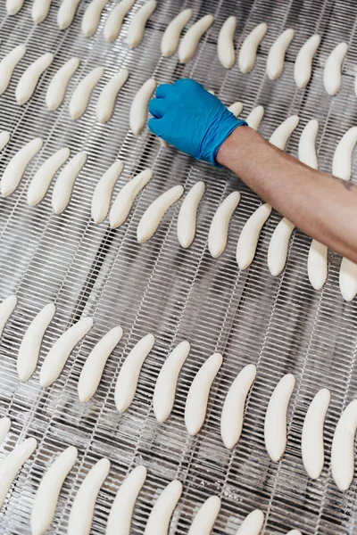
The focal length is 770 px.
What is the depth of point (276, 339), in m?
1.00
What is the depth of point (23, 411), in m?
0.96
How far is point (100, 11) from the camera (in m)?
1.21
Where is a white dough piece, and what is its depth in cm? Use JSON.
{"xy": [315, 433], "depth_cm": 94.6}
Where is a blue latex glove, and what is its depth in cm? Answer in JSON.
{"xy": [191, 119], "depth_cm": 108.2}
